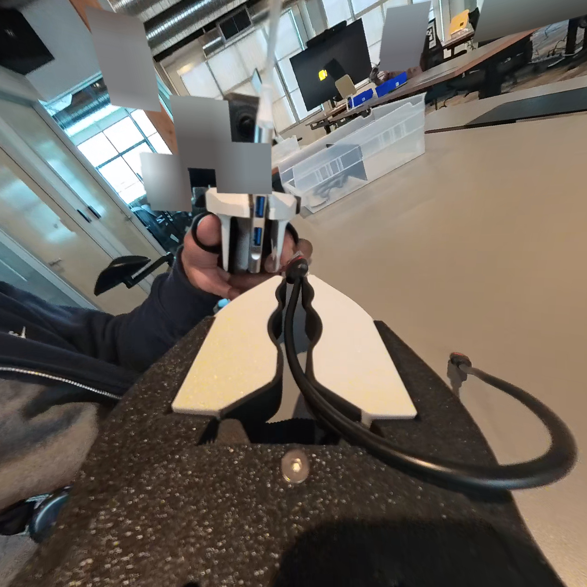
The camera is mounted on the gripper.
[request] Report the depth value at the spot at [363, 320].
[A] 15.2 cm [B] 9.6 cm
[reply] B
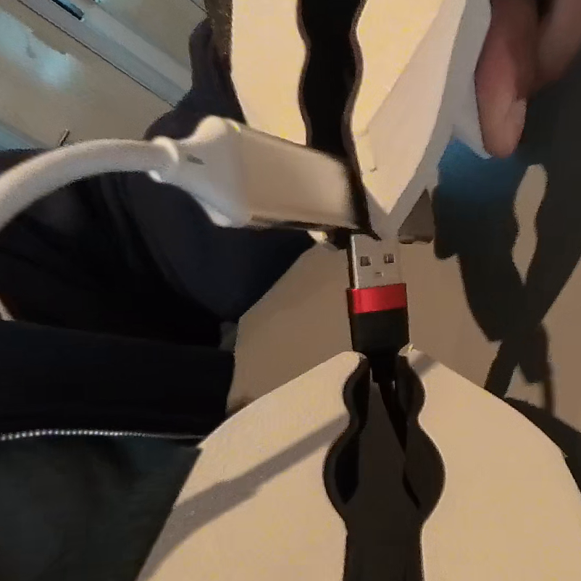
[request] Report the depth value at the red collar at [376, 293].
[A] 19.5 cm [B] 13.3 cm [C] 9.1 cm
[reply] B
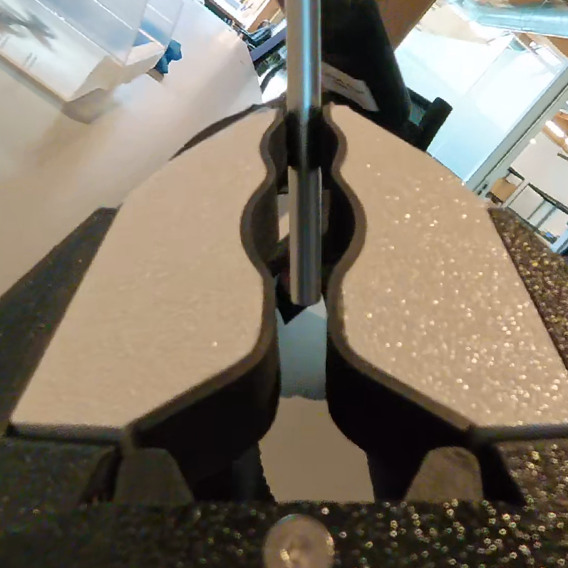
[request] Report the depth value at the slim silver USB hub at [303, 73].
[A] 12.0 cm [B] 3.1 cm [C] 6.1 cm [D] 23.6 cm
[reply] A
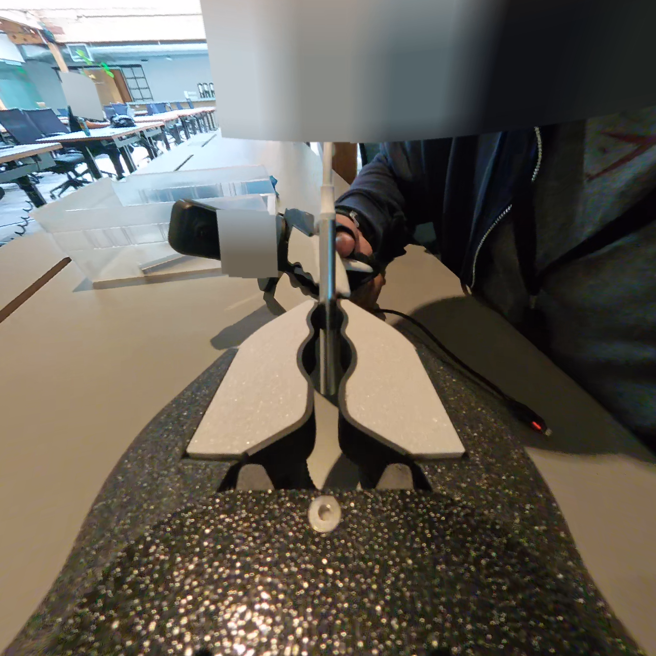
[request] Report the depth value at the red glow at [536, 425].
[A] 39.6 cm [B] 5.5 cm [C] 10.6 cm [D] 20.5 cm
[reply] D
